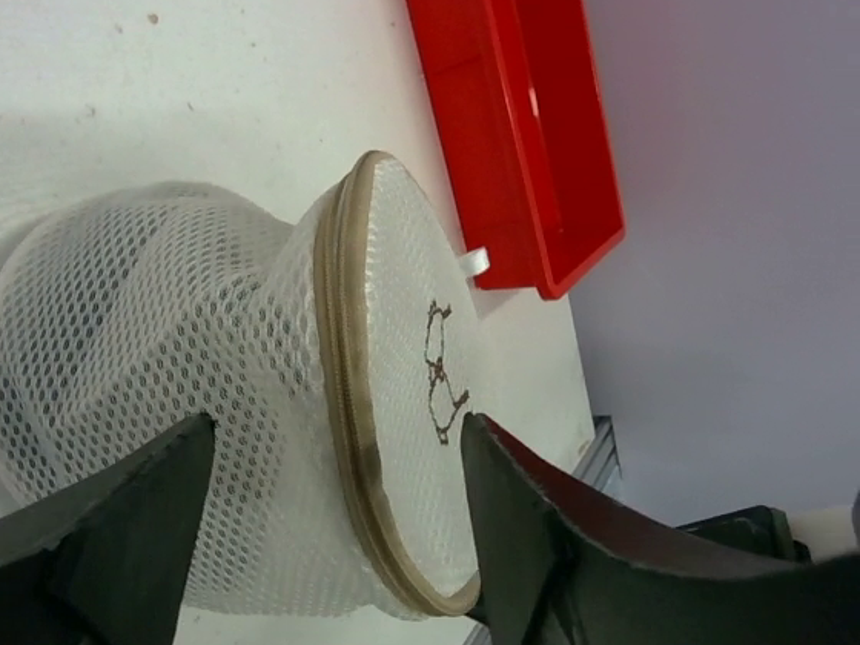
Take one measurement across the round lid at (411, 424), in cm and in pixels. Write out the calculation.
Physical size ≈ 14.0 cm
Opposite edges: (376, 152), (436, 613)
Apparent size = √((436 − 376)² + (613 − 152)²) = 465 px
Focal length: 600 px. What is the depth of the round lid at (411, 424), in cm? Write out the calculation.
Depth = focal length × physical size / apparent size = 600 × 14.0 / 465 = 18.1 cm
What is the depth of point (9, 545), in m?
0.069
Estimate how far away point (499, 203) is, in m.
0.521
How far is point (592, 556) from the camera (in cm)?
6.7
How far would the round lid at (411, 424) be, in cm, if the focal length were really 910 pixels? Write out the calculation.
Depth = focal length × physical size / apparent size = 910 × 14.0 / 465 = 27.4 cm
